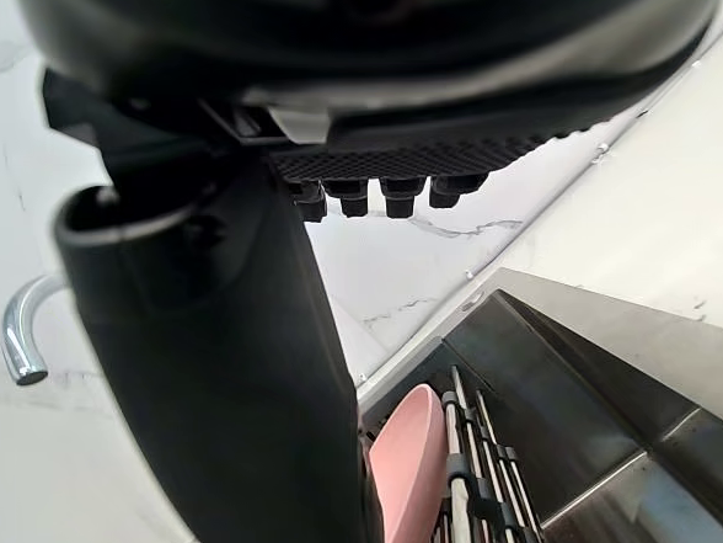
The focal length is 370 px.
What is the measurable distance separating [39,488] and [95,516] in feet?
0.29

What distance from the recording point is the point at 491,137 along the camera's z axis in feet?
0.20

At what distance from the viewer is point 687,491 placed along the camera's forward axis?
0.13 meters

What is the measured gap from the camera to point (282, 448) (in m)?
0.07

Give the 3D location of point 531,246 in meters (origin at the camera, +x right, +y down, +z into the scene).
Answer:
(0.209, -0.030, 0.449)

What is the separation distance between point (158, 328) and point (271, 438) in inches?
1.07

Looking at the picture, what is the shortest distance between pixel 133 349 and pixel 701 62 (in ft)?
2.00

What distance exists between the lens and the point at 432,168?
0.08m

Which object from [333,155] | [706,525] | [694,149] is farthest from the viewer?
[694,149]

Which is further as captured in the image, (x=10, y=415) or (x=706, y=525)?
(x=10, y=415)

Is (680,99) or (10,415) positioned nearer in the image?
(680,99)

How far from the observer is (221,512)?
0.213 ft

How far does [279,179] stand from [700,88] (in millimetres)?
534

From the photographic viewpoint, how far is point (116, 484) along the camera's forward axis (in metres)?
0.53

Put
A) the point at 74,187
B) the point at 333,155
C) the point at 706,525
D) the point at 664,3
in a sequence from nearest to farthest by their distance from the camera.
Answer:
the point at 664,3 < the point at 333,155 < the point at 706,525 < the point at 74,187

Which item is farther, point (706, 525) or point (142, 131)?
point (706, 525)

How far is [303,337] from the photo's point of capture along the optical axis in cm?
6.5

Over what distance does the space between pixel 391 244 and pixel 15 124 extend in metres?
0.47

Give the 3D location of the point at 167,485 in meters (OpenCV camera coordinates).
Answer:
(-0.032, 0.036, 0.062)

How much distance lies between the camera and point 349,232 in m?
0.52

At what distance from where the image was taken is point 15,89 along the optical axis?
1.407 feet

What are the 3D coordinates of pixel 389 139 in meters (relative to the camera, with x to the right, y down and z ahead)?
(0.004, -0.022, 0.061)

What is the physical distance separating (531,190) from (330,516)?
48.9 cm
